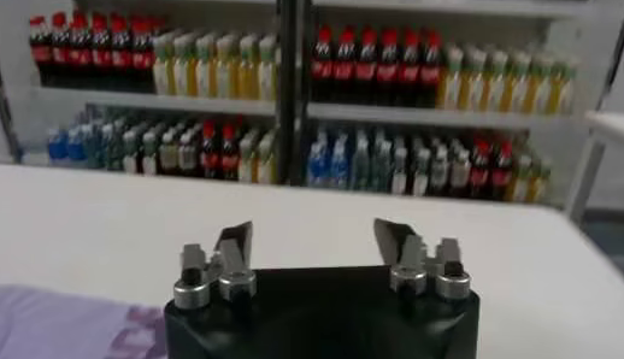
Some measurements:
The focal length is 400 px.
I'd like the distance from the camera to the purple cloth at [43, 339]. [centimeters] Roughly 32.8 cm.
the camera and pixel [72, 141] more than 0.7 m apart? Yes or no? Yes.
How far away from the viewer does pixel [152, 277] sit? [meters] Roughly 0.402 m.
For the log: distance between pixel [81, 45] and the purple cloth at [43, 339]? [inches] Roughly 51.9 in.
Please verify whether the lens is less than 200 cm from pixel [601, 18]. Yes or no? Yes.
